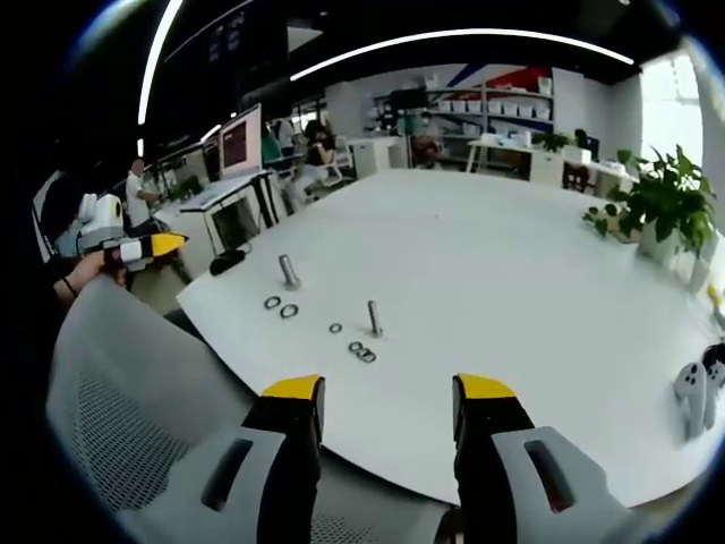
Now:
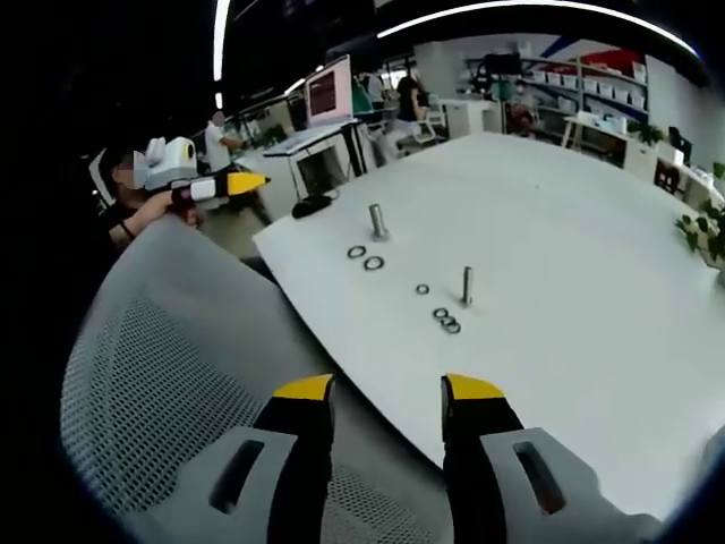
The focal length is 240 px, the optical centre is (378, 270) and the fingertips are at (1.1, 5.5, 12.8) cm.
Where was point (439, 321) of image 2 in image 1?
[355, 354]
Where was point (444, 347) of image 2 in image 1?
[363, 376]
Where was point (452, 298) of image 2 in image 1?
[364, 331]
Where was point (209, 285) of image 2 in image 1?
[145, 344]
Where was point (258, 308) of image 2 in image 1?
[191, 365]
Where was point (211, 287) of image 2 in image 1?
[147, 346]
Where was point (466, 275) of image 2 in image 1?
[370, 309]
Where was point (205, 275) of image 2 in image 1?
[140, 335]
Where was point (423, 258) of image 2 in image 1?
[333, 299]
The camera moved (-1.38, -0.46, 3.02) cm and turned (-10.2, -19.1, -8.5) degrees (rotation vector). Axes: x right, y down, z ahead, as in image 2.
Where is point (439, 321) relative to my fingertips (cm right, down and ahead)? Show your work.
Same point in image 1: (355, 354)
Lens distortion: too large to triangulate
Depth ≈ 28.1 cm
Right of the camera ≈ 7.4 cm
Down from the camera ≈ 6.2 cm
From the fingertips = (right, down, depth) − fingertips = (7.4, 6.2, 28.1) − (1.1, 5.5, 12.8) = (6.3, 0.7, 15.3) cm
If I closed now, would that point be between the fingertips? no
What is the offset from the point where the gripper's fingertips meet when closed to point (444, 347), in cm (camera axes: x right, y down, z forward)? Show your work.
Same point in image 1: (363, 376)
Lens distortion: too large to triangulate
Depth ≈ 25.3 cm
Right of the camera ≈ 7.4 cm
Down from the camera ≈ 8.6 cm
From the fingertips = (right, down, depth) − fingertips = (7.4, 8.6, 25.3) − (1.1, 5.5, 12.8) = (6.3, 3.1, 12.5) cm
If I closed now, would that point be between the fingertips? no
